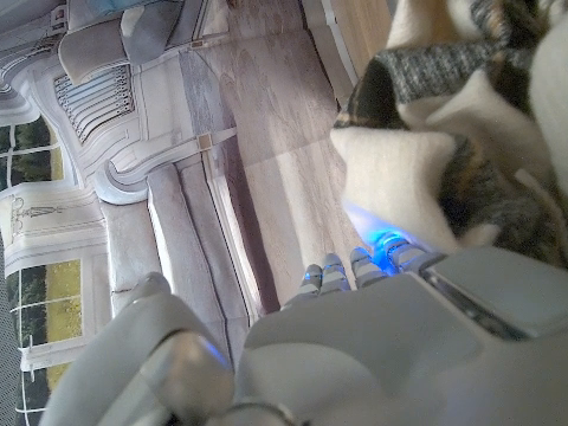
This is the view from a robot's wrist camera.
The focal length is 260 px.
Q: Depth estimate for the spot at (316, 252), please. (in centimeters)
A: Roughly 41 cm.
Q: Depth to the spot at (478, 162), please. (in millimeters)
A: Close to 111 mm.
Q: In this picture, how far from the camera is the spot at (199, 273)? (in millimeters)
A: 470 mm.
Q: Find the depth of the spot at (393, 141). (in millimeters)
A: Depth: 115 mm.
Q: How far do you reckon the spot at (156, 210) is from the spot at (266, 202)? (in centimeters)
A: Around 22 cm, point to point.
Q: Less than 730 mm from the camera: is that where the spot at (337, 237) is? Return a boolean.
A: true
